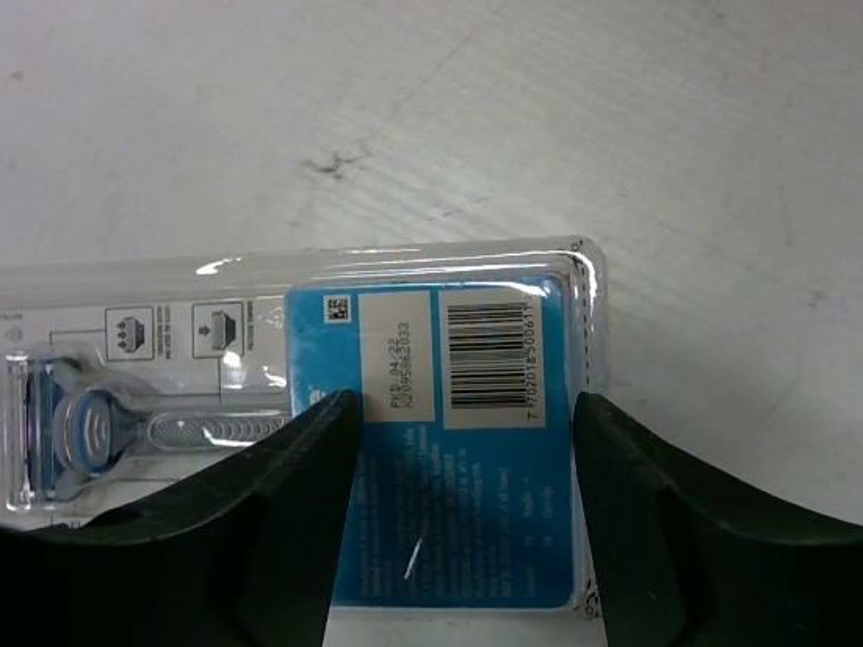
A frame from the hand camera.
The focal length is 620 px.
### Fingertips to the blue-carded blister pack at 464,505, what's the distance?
1.0 in

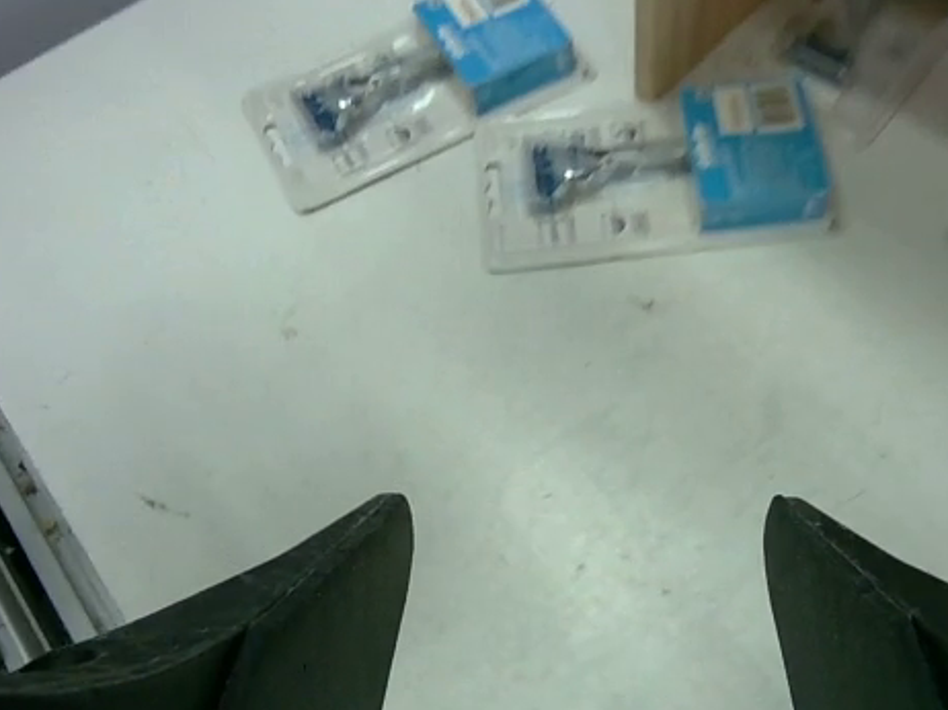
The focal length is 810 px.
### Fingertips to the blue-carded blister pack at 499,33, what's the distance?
15.9 in

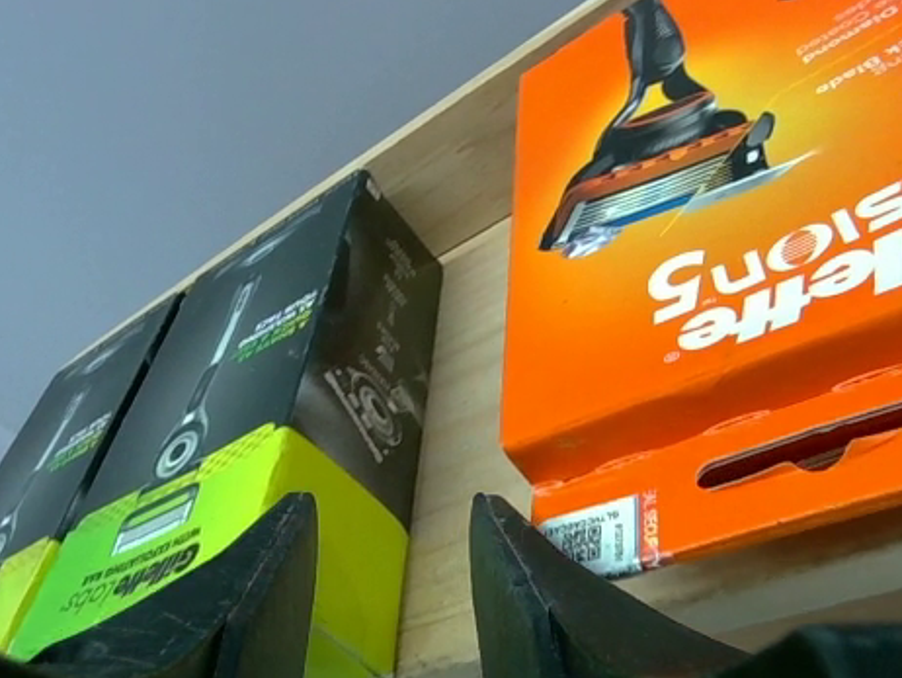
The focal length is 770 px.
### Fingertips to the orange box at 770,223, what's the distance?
3.4 in

